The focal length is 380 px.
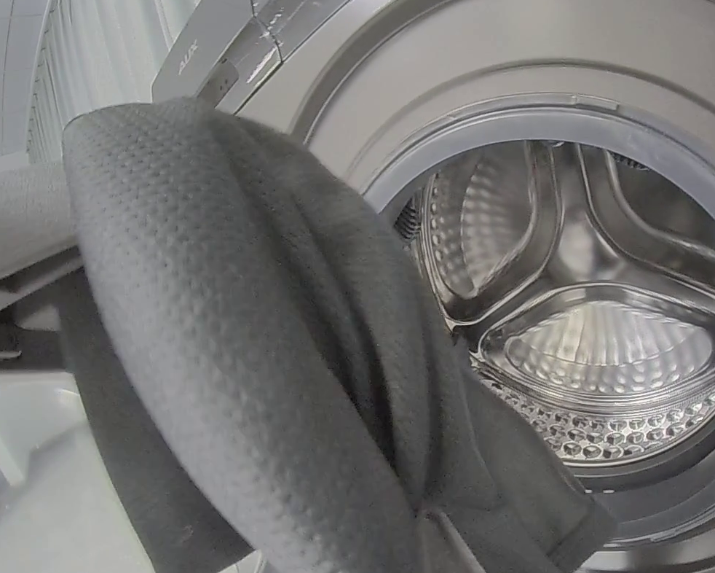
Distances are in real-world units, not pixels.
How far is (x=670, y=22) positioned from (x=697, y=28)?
0.040ft

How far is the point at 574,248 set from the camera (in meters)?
0.429

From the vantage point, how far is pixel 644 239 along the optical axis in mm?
369

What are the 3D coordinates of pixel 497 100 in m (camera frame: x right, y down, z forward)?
(0.070, -0.096, 0.176)

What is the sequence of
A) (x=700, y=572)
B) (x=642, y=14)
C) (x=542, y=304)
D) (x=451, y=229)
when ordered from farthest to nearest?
(x=451, y=229), (x=542, y=304), (x=700, y=572), (x=642, y=14)

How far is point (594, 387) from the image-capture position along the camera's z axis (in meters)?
0.450

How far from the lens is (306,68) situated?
0.765ft

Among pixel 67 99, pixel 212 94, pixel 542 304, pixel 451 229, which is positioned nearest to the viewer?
pixel 212 94

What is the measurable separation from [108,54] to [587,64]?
2.075 metres

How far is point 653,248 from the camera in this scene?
0.366 meters

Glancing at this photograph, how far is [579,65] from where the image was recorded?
14.7 cm

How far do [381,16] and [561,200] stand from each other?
327 mm

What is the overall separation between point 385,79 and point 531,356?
450 mm

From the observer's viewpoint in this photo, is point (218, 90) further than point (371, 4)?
Yes

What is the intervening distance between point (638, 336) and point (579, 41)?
1.366ft

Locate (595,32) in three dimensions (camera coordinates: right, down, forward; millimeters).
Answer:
(105, -118, 134)

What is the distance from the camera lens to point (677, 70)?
0.387ft

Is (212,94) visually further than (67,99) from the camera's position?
No

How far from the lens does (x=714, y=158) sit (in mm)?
119

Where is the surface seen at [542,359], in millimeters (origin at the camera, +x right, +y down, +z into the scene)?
(268, 105, 502)

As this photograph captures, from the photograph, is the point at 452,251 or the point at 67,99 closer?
the point at 452,251

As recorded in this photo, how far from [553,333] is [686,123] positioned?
41.5 centimetres

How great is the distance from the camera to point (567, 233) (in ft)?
1.396
